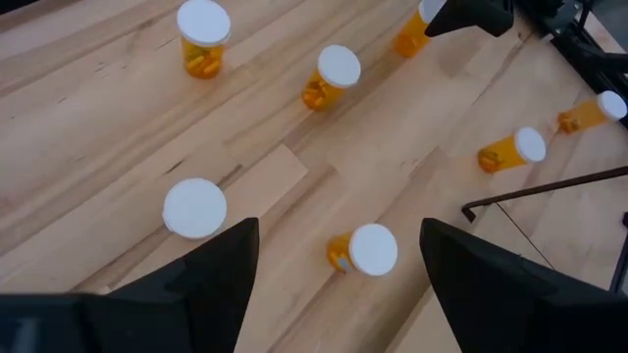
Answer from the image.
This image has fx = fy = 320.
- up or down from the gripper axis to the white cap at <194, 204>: down
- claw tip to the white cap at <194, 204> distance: 6.4 in
